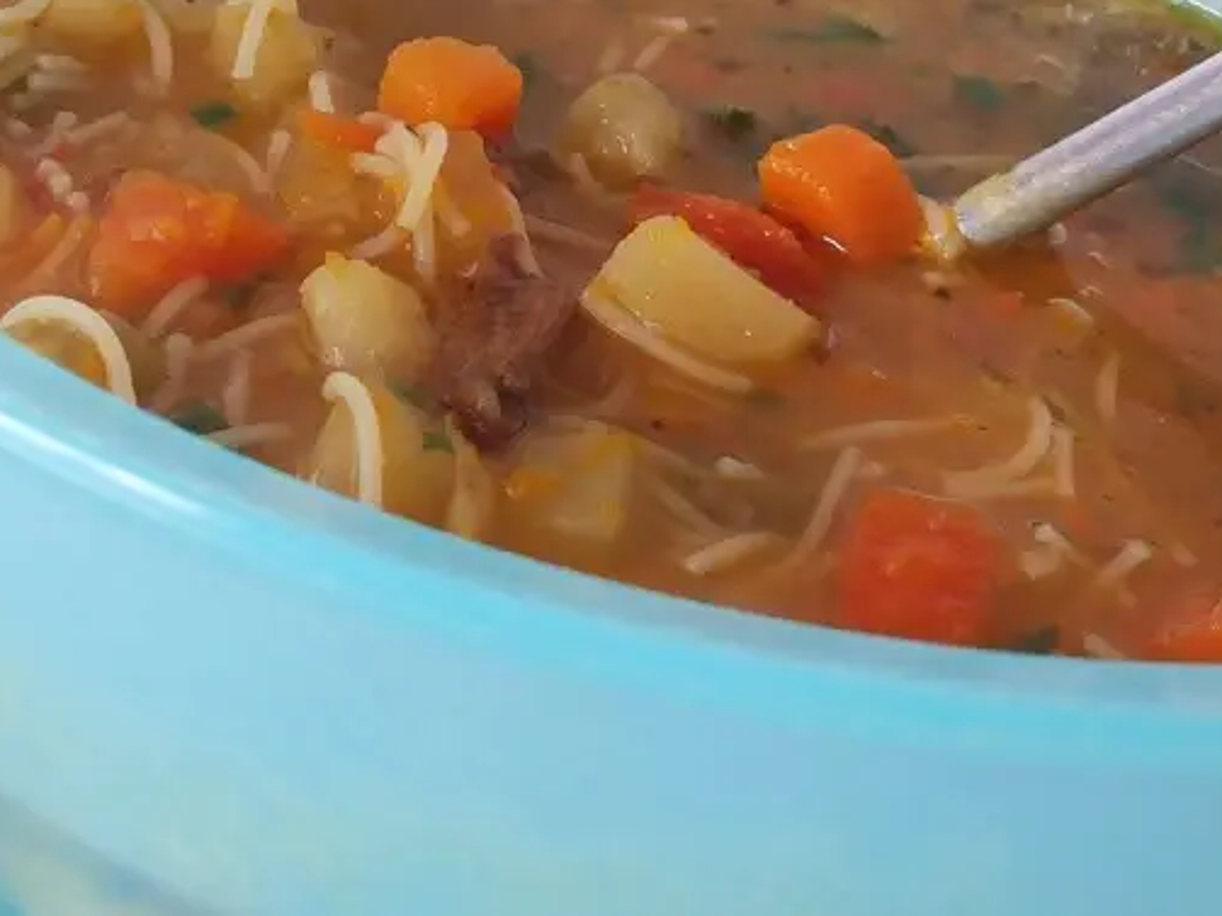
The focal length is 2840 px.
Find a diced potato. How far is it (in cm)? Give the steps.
Pixel: (703, 297)
Edge pixels: (613, 251), (802, 351)
Size in pixels = √((802 − 613)² + (351 − 251)²) = 214 px
True size ≈ 2.4 cm
Depth = focal length × true size / size in pixels = 2840 × 2.4 / 214 = 31.9 cm
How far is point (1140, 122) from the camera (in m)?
0.344
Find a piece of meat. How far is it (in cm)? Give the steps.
Pixel: (496, 343)
Edge pixels: (472, 440), (518, 239)
Size in pixels = √((518 − 472)² + (440 − 239)²) = 206 px
True size ≈ 2.2 cm
Depth = focal length × true size / size in pixels = 2840 × 2.2 / 206 = 30.3 cm
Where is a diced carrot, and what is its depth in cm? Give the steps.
Pixel: (176, 241)
Edge pixels: (91, 251), (283, 229)
Size in pixels = √((283 − 91)² + (251 − 229)²) = 193 px
True size ≈ 2.1 cm
Depth = focal length × true size / size in pixels = 2840 × 2.1 / 193 = 30.9 cm
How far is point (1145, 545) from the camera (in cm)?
30.7
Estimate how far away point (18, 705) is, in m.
0.225
